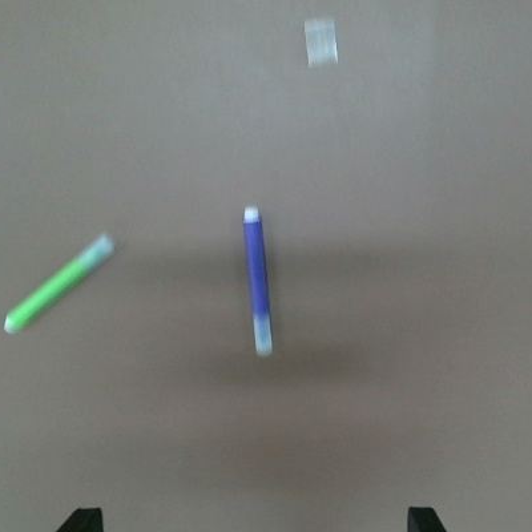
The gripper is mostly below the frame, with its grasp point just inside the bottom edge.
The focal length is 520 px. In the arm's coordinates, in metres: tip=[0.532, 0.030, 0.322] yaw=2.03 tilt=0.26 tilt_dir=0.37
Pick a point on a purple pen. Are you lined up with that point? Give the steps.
Purple pen: pixel (256, 278)
Where the gripper would land: (284, 271)
Gap right in the image ≈ -0.027 m
Gap up in the image ≈ -0.005 m
Image right, in the arm's axes = (cos(yaw), sin(yaw)) = (cos(2.03), sin(2.03)) = (-0.443, 0.896)
Image up, in the arm's axes = (-sin(yaw), cos(yaw)) = (-0.896, -0.443)
Move = gap right * image right + gap up * image up = -0.027 * (-0.443, 0.896) + (-0.005) * (-0.896, -0.443) = (0.016, -0.022) m
Goal = tip + move = (0.532, 0.030) + (0.016, -0.022) = (0.548, 0.008) m
Length of the move = sqrt(0.016^2 + (-0.022)^2) = 0.027 m
Lined up (within 0.02 m)? 0.027 >= 0.02, so no
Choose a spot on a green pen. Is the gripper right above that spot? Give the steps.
Green pen: pixel (56, 286)
Where the gripper would land: (284, 271)
Gap right in the image ≈ -0.213 m
Gap up in the image ≈ -0.009 m
Image right, in the arm's axes = (cos(yaw), sin(yaw)) = (cos(2.03), sin(2.03)) = (-0.443, 0.896)
Image up, in the arm's axes = (-sin(yaw), cos(yaw)) = (-0.896, -0.443)
Move = gap right * image right + gap up * image up = -0.213 * (-0.443, 0.896) + (-0.009) * (-0.896, -0.443) = (0.102, -0.187) m
Goal = tip + move = (0.532, 0.030) + (0.102, -0.187) = (0.634, -0.157) m
Length of the move = sqrt(0.102^2 + (-0.187)^2) = 0.213 m
Lined up (within 0.02 m)? 0.213 >= 0.02, so no
